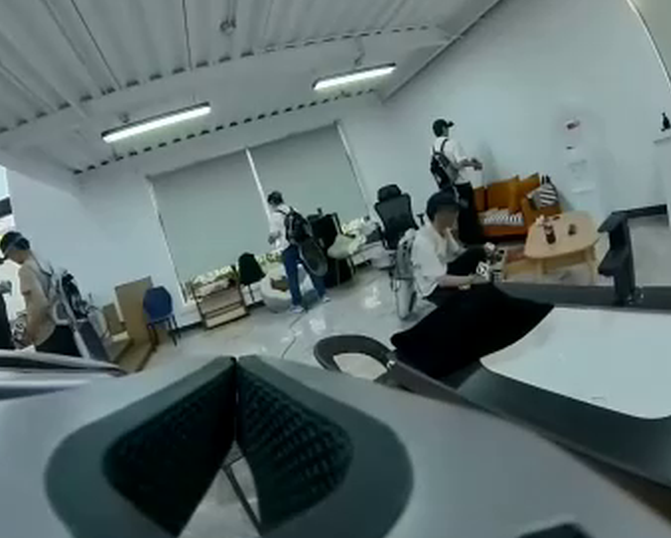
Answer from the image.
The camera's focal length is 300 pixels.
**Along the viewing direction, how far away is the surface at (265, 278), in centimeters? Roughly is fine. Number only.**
467

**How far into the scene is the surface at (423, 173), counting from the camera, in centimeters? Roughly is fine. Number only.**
531

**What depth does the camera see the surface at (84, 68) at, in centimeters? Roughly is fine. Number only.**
147

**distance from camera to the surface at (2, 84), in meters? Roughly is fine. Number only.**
1.04

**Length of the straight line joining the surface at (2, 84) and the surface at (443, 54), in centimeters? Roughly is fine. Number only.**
536

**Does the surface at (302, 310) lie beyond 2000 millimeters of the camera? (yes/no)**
yes

